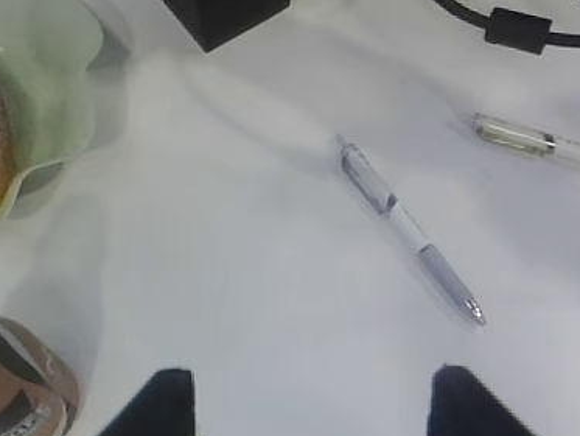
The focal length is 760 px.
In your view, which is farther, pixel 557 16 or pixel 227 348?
pixel 557 16

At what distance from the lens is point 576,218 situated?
1.543 feet

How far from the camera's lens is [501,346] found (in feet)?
1.430

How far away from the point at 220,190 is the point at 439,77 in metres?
0.169

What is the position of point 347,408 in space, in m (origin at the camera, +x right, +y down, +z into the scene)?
(0.032, 0.105, 0.421)

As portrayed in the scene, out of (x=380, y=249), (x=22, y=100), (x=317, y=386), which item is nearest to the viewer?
(x=317, y=386)

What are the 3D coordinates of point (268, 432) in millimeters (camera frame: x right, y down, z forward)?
(-12, 116, 416)

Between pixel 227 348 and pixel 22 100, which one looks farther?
pixel 22 100

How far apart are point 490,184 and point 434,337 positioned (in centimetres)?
10.8

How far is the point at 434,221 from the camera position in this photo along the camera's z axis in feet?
1.540

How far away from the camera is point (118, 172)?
0.485 meters

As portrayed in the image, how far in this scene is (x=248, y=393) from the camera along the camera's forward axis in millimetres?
425

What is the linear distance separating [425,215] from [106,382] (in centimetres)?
21.2

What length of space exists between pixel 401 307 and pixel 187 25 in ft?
0.795

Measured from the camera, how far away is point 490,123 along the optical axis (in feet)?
1.600

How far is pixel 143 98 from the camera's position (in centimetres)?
50.9

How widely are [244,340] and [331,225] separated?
89 millimetres

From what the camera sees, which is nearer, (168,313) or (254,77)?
(168,313)

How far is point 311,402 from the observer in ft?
1.386

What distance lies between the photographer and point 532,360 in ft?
1.419

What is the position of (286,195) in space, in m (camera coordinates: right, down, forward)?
(-0.002, -0.014, 0.478)

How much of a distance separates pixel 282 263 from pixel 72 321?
0.413 ft

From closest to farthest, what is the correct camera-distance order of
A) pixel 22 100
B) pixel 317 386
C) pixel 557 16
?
pixel 317 386 → pixel 22 100 → pixel 557 16
